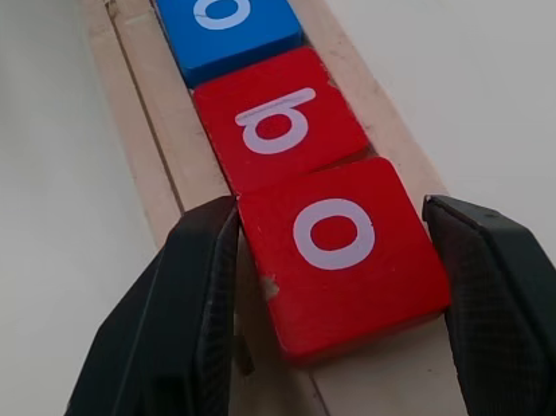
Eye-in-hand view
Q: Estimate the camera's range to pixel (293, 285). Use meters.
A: ~0.094 meters
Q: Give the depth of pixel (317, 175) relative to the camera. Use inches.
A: ~4.1 inches
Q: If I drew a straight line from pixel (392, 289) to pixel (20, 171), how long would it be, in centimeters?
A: ~8.9 centimeters
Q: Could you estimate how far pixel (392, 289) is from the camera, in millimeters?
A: ~92 millimeters
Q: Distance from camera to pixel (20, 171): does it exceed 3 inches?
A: Yes
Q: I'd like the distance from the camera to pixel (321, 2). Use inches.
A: ~5.3 inches
